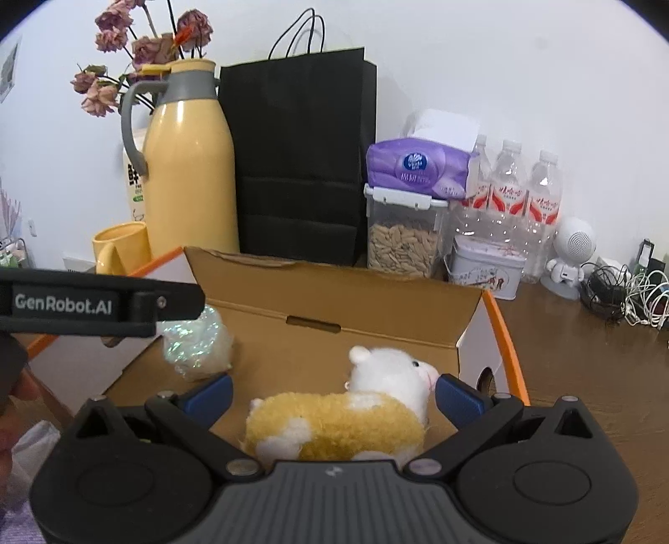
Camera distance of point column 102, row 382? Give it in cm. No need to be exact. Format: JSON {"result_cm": 21}
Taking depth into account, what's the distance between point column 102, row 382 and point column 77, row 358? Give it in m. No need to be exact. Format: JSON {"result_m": 0.03}
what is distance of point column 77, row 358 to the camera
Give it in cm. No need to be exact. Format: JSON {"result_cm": 19}
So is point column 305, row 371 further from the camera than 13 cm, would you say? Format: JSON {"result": true}
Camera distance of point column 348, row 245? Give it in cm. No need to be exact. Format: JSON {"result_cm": 45}
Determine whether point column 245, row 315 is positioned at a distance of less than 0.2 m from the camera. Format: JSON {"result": false}
